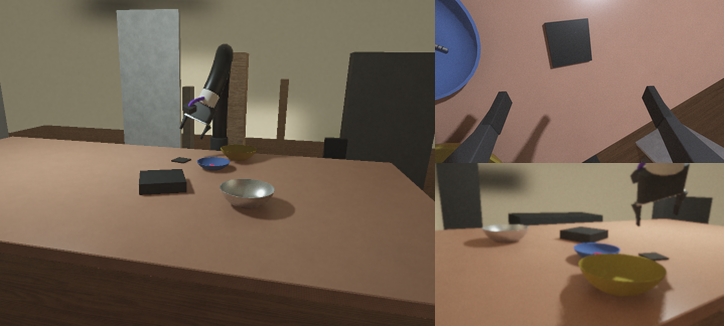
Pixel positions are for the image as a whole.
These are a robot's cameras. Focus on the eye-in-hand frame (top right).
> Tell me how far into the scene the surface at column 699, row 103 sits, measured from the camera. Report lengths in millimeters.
1594
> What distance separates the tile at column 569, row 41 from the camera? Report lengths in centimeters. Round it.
19
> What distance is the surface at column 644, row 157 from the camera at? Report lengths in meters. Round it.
1.55
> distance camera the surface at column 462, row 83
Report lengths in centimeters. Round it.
15
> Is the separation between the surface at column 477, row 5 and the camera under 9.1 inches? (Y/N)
Y
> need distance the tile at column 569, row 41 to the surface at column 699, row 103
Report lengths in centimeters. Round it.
196
